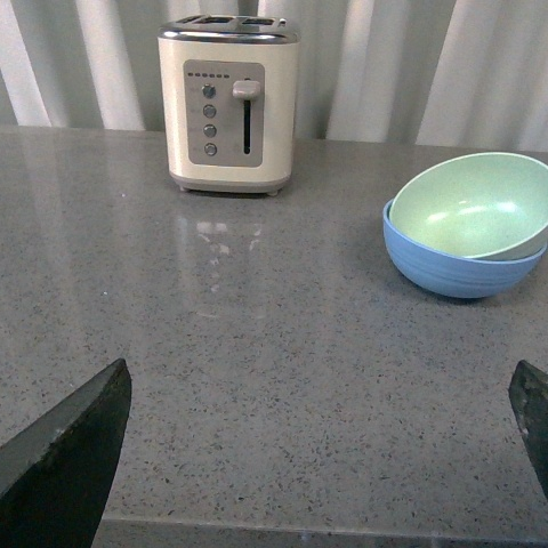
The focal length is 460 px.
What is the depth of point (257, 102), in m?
0.484
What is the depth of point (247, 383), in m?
0.301
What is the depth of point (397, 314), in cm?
37.0
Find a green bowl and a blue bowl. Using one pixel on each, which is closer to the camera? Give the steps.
Green bowl: pixel (488, 206), depth ≈ 42.6 cm
Blue bowl: pixel (448, 274), depth ≈ 36.4 cm
Compare the depths: 36.4 < 42.6
Answer: blue bowl
